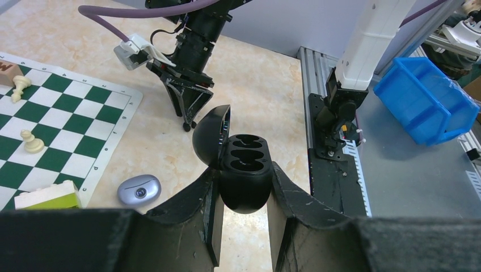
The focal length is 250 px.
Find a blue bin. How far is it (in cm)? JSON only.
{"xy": [435, 110], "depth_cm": 59.9}
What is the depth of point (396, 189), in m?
0.55
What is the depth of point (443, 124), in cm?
58.8
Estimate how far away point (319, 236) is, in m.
0.05
